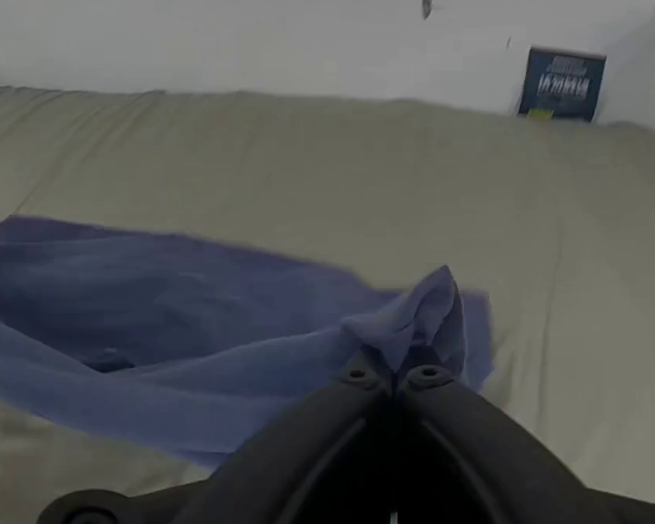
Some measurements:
<question>Which is at less depth: the surface at x=321, y=292 or the surface at x=492, y=27?</question>
<answer>The surface at x=321, y=292</answer>
<question>What is the depth value of the surface at x=628, y=0 in cm? A rough figure will do. Write numbers in words.</question>
<answer>Sixty-two centimetres</answer>
<question>If I'm looking through this camera, how far away is the surface at x=272, y=67 in cm? A rough figure will do. Write numbers in words.</question>
<answer>Eighty-seven centimetres</answer>
<question>The surface at x=244, y=220 further away than the surface at x=100, y=157? (Y/N)</question>
<answer>N</answer>
